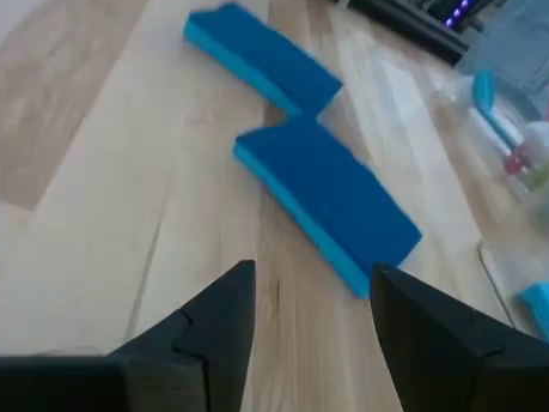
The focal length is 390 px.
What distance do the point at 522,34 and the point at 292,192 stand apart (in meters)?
0.354

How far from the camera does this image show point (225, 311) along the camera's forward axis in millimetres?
74

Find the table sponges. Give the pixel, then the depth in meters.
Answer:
[330, 198], 0.211 meters

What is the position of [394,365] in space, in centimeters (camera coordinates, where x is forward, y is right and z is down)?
(8.8, 2.8, 3.7)

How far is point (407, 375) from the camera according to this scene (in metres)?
0.082

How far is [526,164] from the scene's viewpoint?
0.377 meters

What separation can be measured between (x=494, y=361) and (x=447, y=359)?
11 millimetres

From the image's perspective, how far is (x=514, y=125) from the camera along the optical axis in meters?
0.408

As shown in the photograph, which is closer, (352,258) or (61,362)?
(61,362)

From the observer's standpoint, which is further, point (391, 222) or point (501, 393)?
point (391, 222)

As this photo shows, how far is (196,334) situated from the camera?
0.065 meters

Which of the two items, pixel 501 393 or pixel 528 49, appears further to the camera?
pixel 528 49

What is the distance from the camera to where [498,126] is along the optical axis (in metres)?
0.423

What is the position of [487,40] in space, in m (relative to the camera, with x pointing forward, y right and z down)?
(0.429, 0.237, -0.184)

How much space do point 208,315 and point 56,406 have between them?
0.120 feet

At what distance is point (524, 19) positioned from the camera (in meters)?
0.392

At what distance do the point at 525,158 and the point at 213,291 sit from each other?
0.399 m

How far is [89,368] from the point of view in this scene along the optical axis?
35 millimetres
